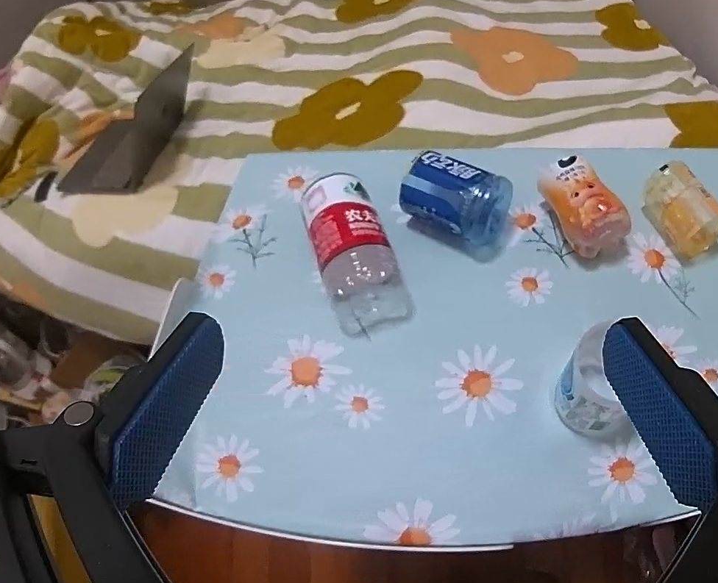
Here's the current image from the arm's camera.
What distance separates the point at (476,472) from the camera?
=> The point at (476,472) has a depth from the camera of 11.5 inches.
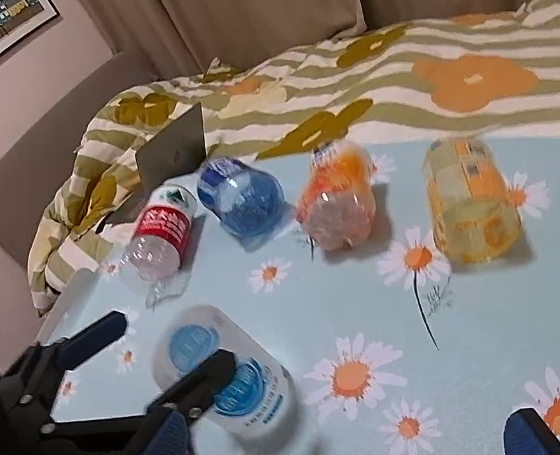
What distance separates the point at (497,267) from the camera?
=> The point at (497,267) has a depth from the camera of 9.2 inches.
